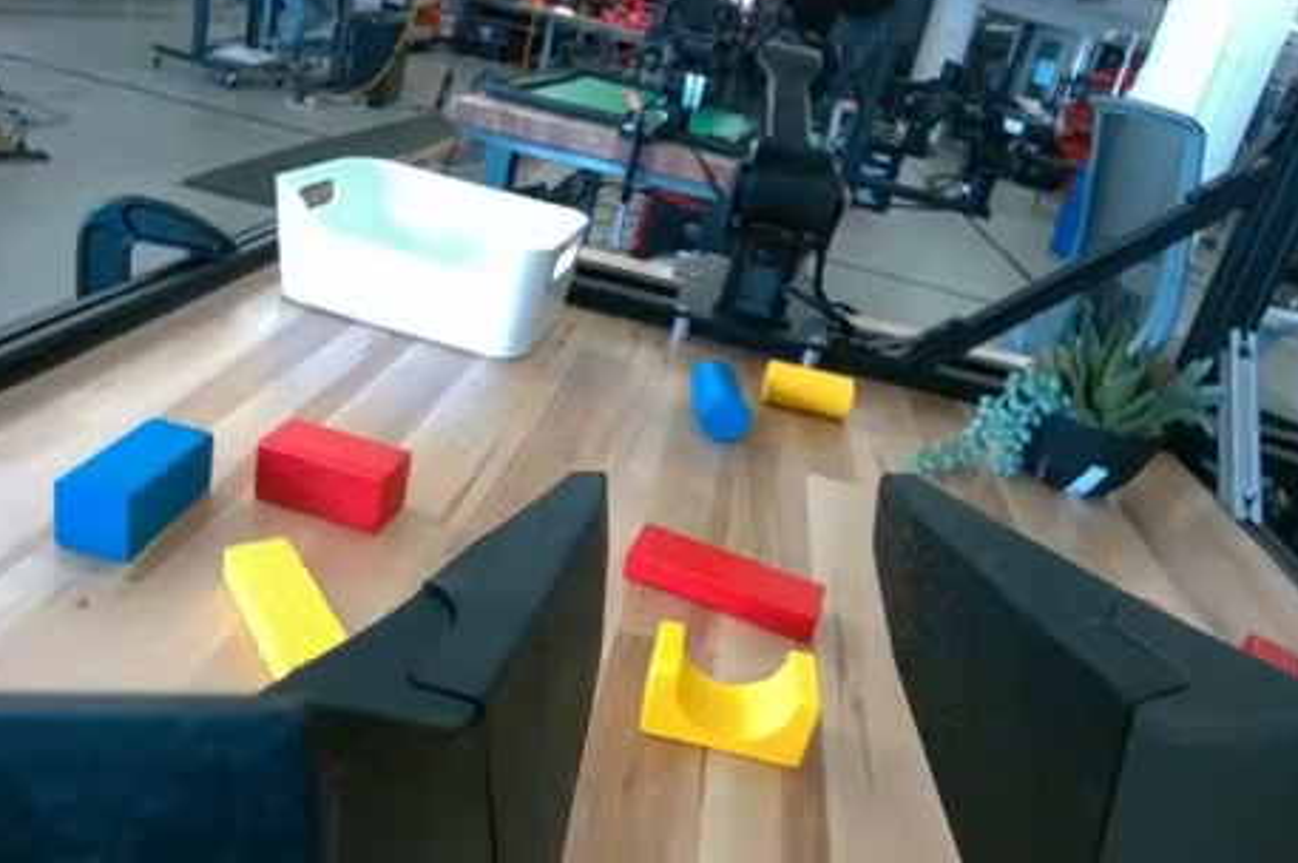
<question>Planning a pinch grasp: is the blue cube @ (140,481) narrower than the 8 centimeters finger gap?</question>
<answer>yes</answer>
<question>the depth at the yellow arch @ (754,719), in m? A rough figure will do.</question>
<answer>I'd say 0.34 meters.</answer>
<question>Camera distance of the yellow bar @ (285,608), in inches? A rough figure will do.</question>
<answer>It's about 13 inches away.</answer>
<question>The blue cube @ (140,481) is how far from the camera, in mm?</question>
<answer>It's about 361 millimeters away.</answer>
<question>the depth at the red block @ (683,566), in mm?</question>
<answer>Estimated at 419 millimeters.</answer>
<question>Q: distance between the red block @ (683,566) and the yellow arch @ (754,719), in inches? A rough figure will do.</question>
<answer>Around 4 inches, point to point.</answer>
